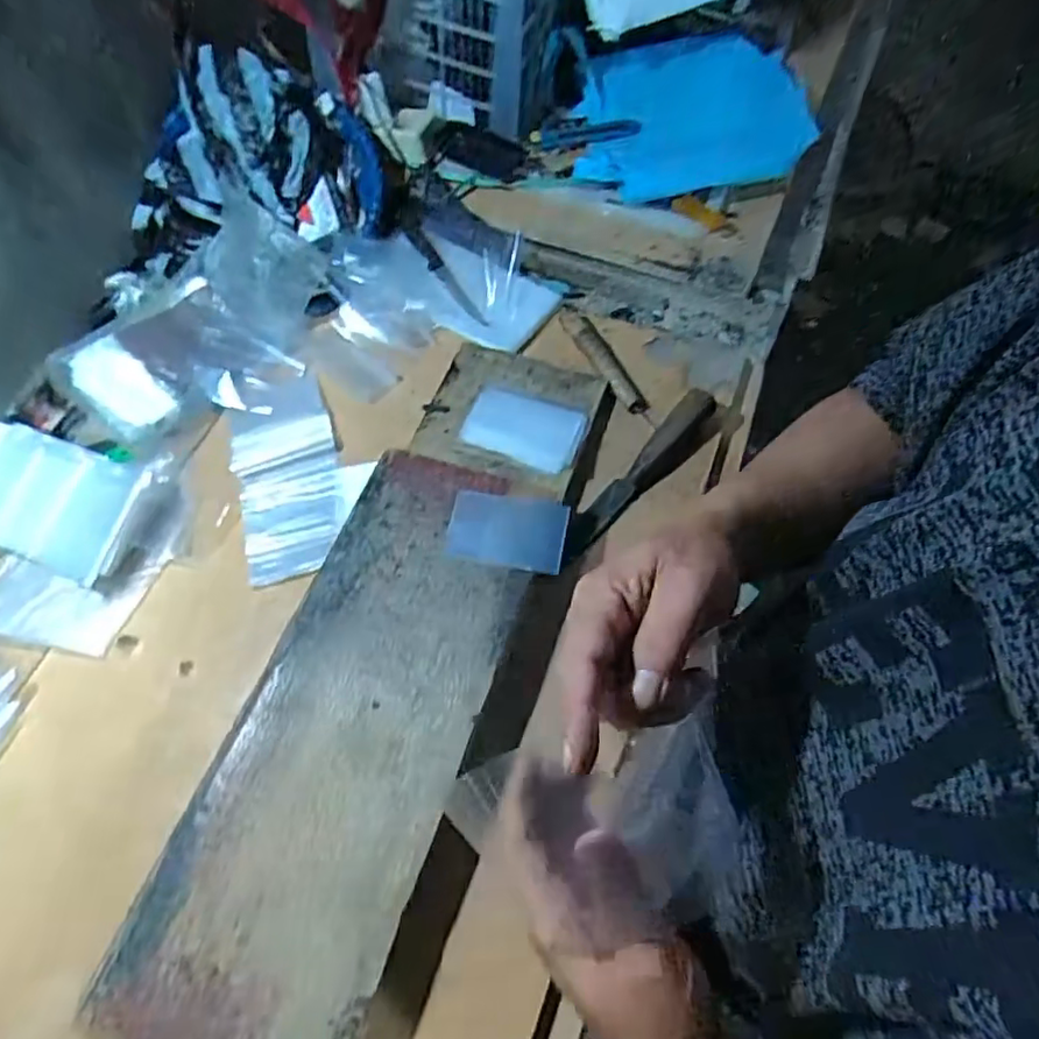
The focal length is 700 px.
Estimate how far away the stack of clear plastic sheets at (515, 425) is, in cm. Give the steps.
Opposite edges: (469, 411), (578, 447)
True size ≈ 11.3 cm
Apparent size = √((578 - 469)² + (447 - 411)²) = 115 px
Depth = focal length × true size / apparent size = 700 × 11.3 / 115 = 68.8 cm
